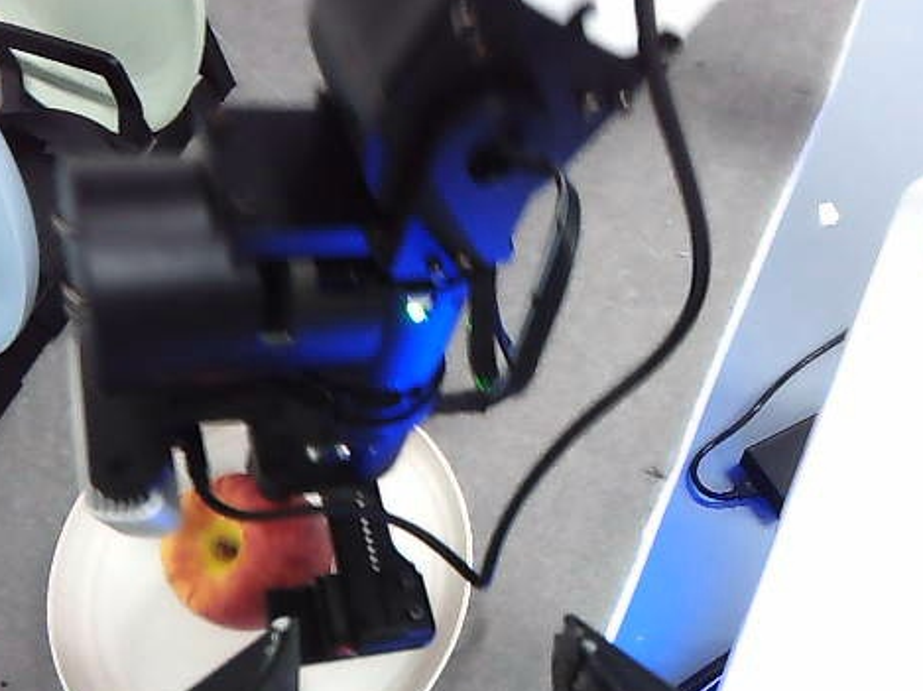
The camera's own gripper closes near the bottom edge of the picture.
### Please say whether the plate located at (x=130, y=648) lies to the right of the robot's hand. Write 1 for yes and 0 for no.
0

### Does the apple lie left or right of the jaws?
left

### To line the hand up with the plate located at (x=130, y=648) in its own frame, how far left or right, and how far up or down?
left: 14.1 cm; down: 15.7 cm

